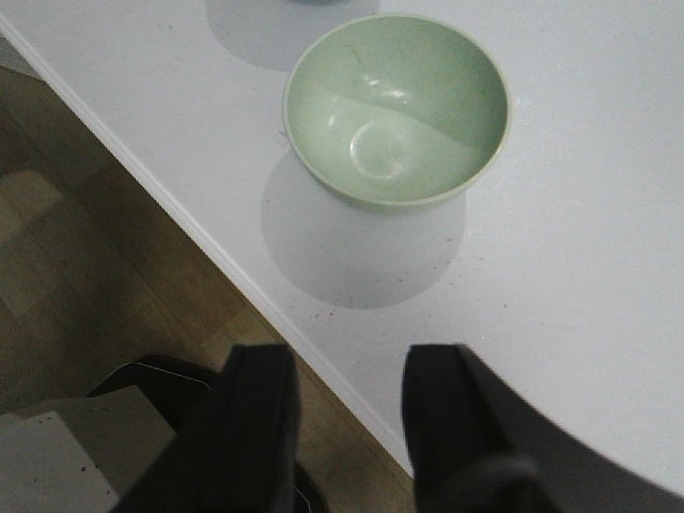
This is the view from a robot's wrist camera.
Let me know the depth of the spot at (x=210, y=402). In cm, please. Leave out the unit. -> 8.7
Quick one: depth of the spot at (x=34, y=224)? In cm, please. Leave out the unit. -> 125.6
Compute the depth of the spot at (x=367, y=267) in camera coordinates. In cm, please. Leave out the unit. -> 33.3
Please tell me the depth of the spot at (x=58, y=227) as seen from the camera. In cm, please. Leave out the unit. -> 125.1
Where along the depth axis is the spot at (x=379, y=238), counting from the camera? In cm, please. Leave out the unit. -> 33.9
Compare the depth of the spot at (x=190, y=97) and the spot at (x=484, y=449). Which is farther? -> spot at (x=190, y=97)
How far from the spot at (x=484, y=449) is the spot at (x=34, y=224)? In cm, please. Leave out the unit. -> 140.6
